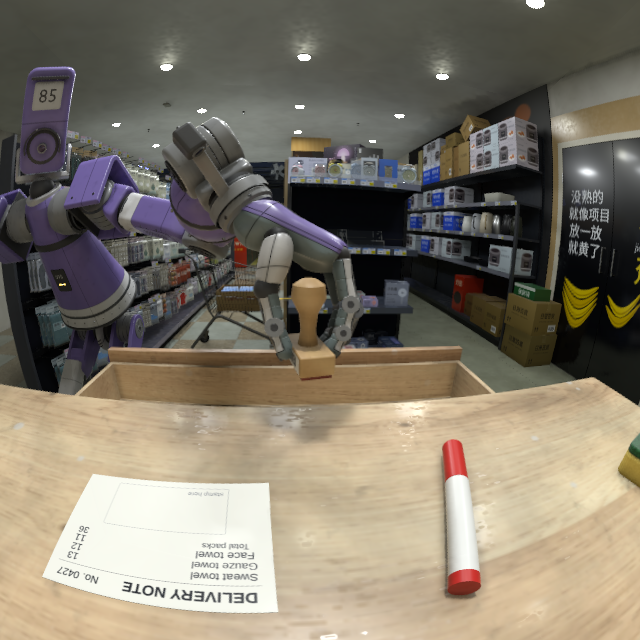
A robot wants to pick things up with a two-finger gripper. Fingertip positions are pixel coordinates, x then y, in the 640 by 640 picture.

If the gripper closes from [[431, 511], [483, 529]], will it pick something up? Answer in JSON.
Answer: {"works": true}

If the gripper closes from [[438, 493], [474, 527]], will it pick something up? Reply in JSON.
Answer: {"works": false, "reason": "finger_hits_object"}

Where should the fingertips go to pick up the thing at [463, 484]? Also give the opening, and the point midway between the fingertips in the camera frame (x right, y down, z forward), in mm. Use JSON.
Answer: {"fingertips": [[428, 508], [482, 510]], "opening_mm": 40, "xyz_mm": [94, 131, 179]}

